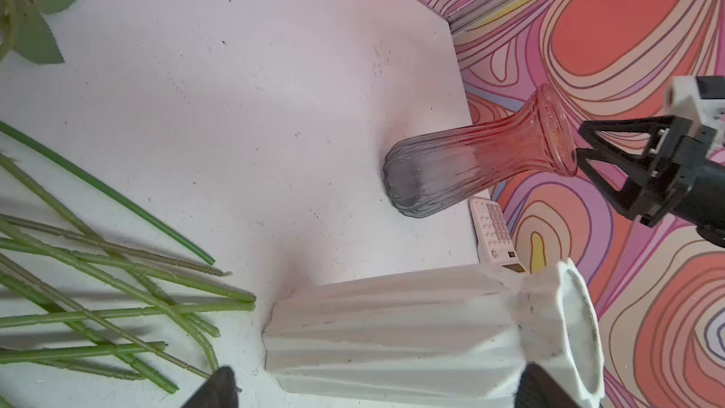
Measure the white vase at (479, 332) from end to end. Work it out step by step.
True span ≈ 23.9 cm
Edges: (266, 327), (599, 336)
Apparent span = √((599 - 266)² + (336 - 327)²) = 333 px
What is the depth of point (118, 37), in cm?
29.1
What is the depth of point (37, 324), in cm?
20.6
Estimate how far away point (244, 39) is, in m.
0.39
